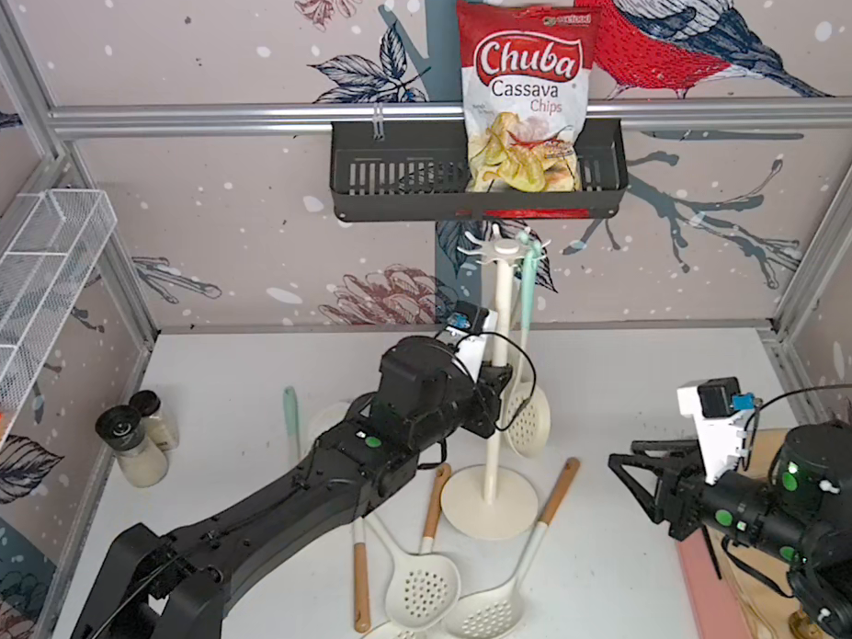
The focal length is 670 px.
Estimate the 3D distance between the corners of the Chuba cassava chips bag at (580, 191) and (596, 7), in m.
0.22
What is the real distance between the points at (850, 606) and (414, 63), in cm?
82.1
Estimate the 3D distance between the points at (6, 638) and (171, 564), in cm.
57.5
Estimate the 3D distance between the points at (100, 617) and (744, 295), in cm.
117.3
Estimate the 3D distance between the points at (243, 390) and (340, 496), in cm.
62.7
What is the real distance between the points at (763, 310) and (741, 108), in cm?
43.6
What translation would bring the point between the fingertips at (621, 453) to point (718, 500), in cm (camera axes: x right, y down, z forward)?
6.0, 3.2, -9.5
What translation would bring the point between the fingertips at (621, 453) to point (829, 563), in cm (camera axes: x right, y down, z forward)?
12.0, 7.0, -16.3
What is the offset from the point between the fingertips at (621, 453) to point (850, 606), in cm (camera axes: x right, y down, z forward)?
11.5, 9.3, -19.9
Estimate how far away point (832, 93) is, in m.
0.96
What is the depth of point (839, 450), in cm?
52.4
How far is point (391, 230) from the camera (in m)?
1.14
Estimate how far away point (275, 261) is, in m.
1.17
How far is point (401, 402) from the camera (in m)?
0.63
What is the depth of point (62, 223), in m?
0.94
